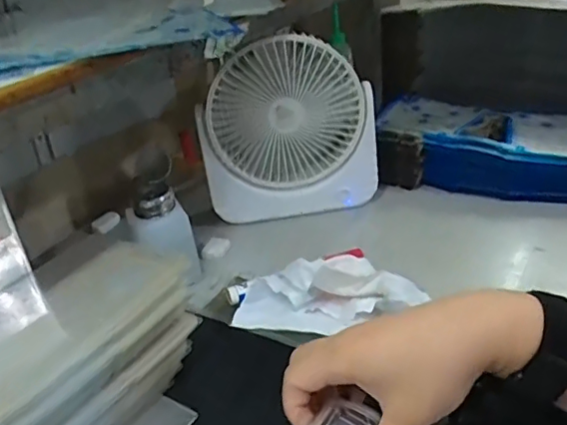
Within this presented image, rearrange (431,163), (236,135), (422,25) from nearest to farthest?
1. (236,135)
2. (431,163)
3. (422,25)

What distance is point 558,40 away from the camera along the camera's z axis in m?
0.666

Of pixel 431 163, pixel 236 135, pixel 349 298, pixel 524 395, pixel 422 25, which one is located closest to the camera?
pixel 524 395

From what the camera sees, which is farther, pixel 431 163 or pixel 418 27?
pixel 418 27

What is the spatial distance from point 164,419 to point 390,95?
1.769 ft

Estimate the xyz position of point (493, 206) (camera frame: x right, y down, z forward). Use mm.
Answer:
(237, -7, 631)

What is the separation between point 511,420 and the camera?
349 mm

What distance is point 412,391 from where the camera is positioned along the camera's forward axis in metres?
0.335

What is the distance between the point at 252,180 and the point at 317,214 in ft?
0.290

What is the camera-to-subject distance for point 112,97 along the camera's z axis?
1.279 feet

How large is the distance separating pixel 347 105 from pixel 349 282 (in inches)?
8.03

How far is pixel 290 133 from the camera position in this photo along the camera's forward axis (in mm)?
611

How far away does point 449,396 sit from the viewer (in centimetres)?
33.0

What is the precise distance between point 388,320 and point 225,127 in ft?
1.054

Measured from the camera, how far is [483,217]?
0.609 m

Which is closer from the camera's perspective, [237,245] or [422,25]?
[237,245]

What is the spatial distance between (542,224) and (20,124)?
1.644 feet

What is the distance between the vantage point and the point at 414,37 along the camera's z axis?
2.502 feet

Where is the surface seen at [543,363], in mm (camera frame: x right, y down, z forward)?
(146, 85, 314)

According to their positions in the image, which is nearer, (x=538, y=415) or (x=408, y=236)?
(x=538, y=415)

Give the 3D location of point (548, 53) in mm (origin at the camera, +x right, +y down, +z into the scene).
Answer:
(323, -194, 682)

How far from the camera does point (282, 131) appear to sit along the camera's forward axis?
61.0 cm

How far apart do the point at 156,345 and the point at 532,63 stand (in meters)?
0.572
